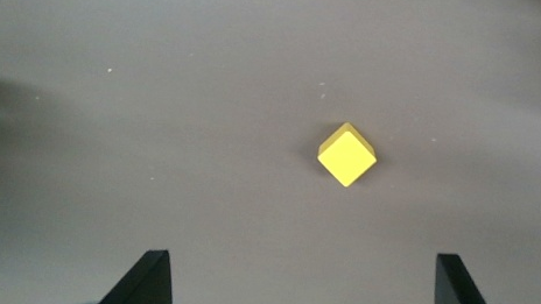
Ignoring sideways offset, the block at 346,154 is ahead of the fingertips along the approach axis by 35.0 cm.
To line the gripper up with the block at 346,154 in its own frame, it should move 2.5 cm right and 4.2 cm down.
